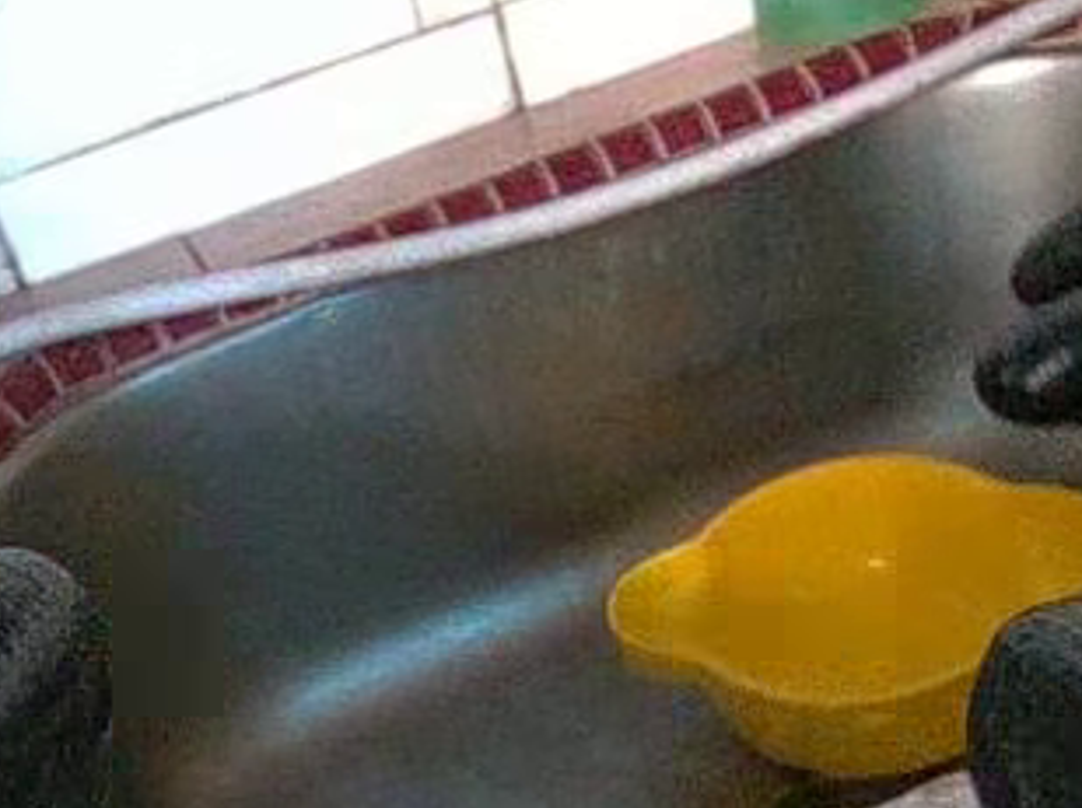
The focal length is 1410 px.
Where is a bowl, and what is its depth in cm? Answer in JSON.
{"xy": [835, 606], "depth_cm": 42.7}
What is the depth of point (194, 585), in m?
0.451
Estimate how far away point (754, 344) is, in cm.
48.9
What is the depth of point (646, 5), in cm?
52.5
